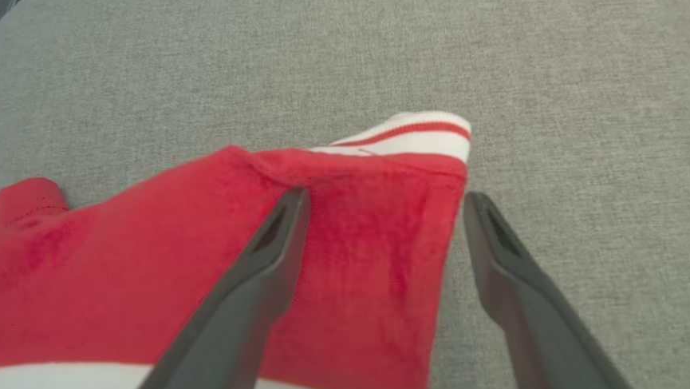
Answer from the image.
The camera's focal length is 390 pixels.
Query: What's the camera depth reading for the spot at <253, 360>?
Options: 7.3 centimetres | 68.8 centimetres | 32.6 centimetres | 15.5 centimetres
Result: 7.3 centimetres
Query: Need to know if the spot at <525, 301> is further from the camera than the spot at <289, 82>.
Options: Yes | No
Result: No
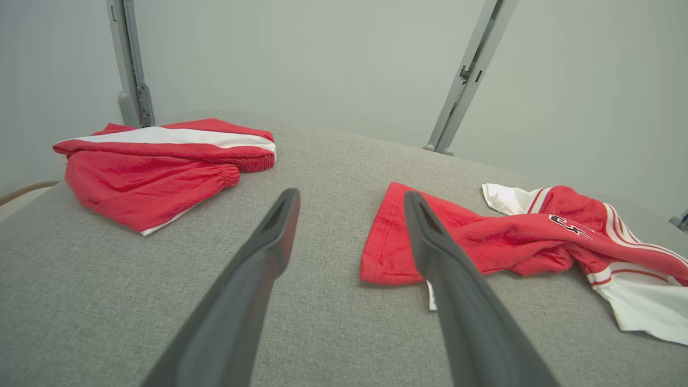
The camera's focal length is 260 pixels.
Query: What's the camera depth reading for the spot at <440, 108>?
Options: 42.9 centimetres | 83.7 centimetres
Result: 83.7 centimetres
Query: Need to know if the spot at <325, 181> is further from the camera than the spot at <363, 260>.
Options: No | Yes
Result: Yes
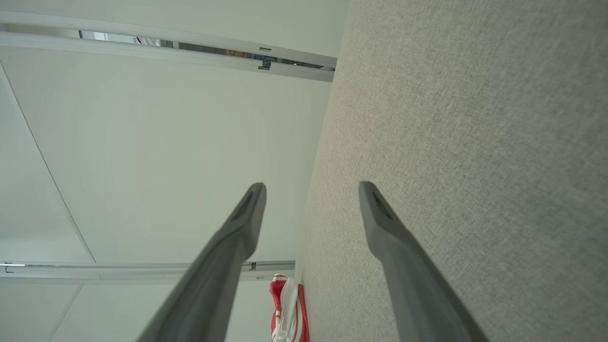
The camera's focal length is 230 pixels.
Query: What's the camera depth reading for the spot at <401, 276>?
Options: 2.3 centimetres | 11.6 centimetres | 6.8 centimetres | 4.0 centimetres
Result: 6.8 centimetres
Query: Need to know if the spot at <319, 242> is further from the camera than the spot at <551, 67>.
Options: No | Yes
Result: Yes
